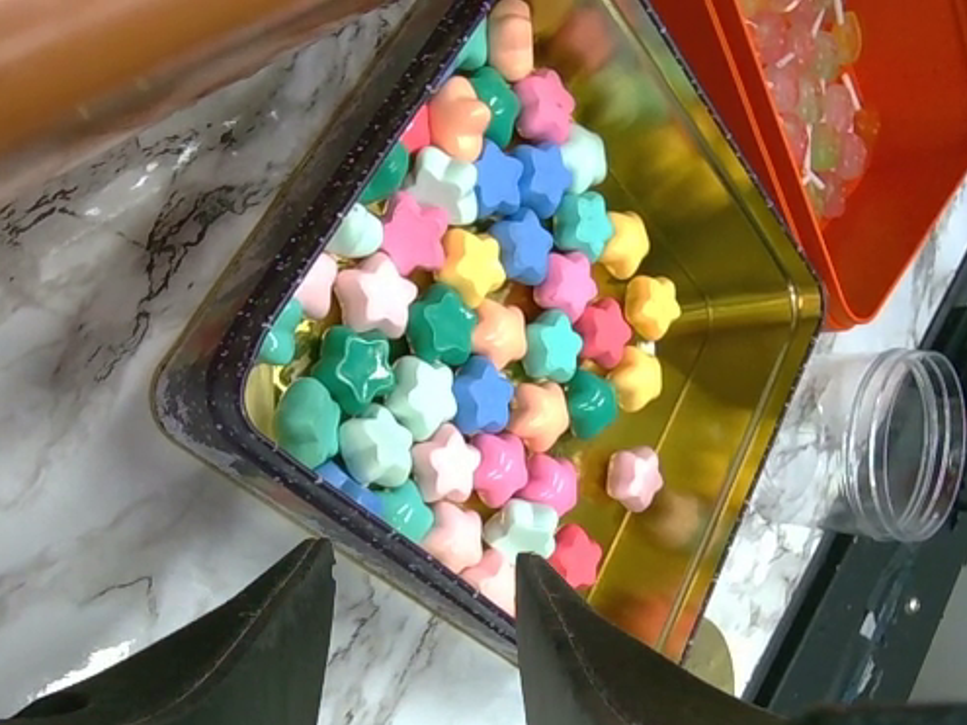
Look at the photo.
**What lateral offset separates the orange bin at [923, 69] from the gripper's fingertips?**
9.3 in to the right.

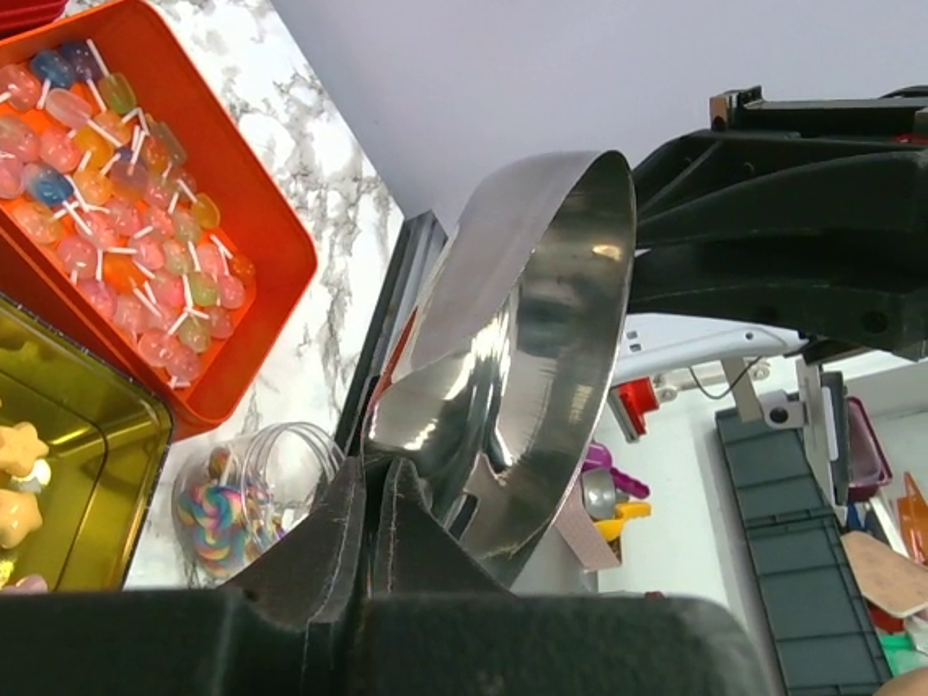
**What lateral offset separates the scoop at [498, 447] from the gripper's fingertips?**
1.4 in to the right.

